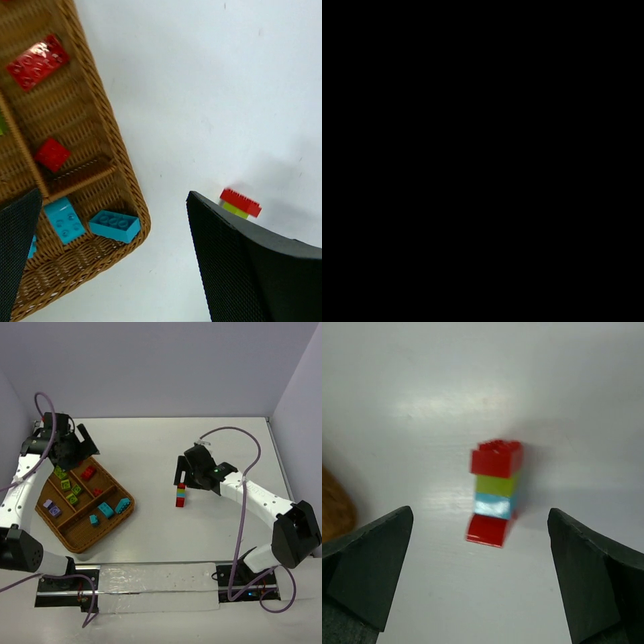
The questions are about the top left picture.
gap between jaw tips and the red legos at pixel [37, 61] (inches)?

~8.2 in

